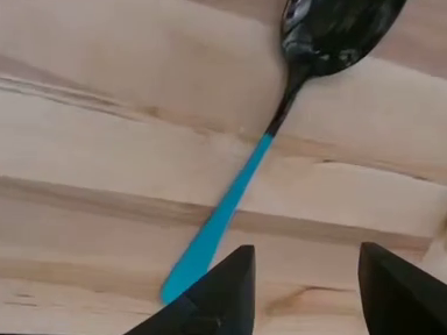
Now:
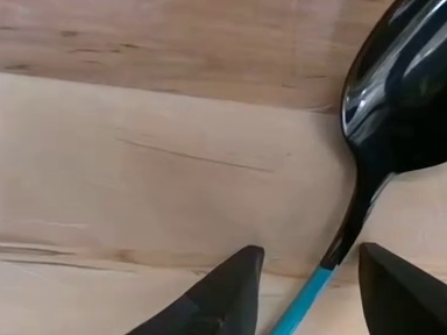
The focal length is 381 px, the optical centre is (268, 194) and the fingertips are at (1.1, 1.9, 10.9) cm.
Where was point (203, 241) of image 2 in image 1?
[199, 108]
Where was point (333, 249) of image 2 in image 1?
[272, 125]
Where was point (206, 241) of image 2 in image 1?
[201, 108]
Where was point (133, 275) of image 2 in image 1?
[159, 128]
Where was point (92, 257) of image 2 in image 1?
[134, 110]
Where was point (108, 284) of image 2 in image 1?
[144, 134]
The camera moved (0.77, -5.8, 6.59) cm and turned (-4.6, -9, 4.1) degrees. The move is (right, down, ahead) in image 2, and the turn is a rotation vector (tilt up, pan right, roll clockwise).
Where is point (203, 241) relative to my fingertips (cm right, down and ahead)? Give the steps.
Match in image 1: (199, 108)
Lens distortion: small
Corrected for the turn = (199, 108) rotated by (4.6, 9, -4.1) degrees = (252, 80)
Shift in y = 80 - 241 = -161 px
Pixels from centre = 80 - 194 = -114 px
Depth = (focal length * move down - pixels from centre * move ahead) / shift = (381 * (-5.8) - (-114) * 6.59) / (-161) = (-2209.8 - (-751.26)) / (-161) = -1458.54 / (-161) = 9.1 cm
Right of the camera = (x - centre x) * depth / focal length = (203 - 268) * 9.1 / 381 = -1.6 cm
Down from the camera = (y - centre y) * depth / focal length = (241 - 194) * 9.1 / 381 = 1.1 cm
Offset = (right, down, depth) - fingertips = (-1.6, 1.1, 9.1) - (1.1, 1.9, 10.9) = (-2.7, -0.8, -1.8) cm
Between the fingers? maybe
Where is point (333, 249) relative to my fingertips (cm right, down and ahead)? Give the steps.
Match in image 1: (272, 125)
Lens distortion: small
Corrected for the turn = (272, 125) rotated by (4.6, 9, -4.1) degrees = (327, 89)
Shift in y = 89 - 249 = -160 px
Pixels from centre = 89 - 194 = -105 px
Depth = (focal length * move down - pixels from centre * move ahead) / shift = (381 * (-5.8) - (-105) * 6.59) / (-160) = (-2209.8 - (-691.95)) / (-160) = -1517.85 / (-160) = 9.5 cm
Right of the camera = (x - centre x) * depth / focal length = (333 - 268) * 9.5 / 381 = 1.6 cm
Down from the camera = (y - centre y) * depth / focal length = (249 - 194) * 9.5 / 381 = 1.4 cm
Offset = (right, down, depth) - fingertips = (1.6, 1.4, 9.5) - (1.1, 1.9, 10.9) = (0.5, -0.5, -1.4) cm
Between the fingers? yes
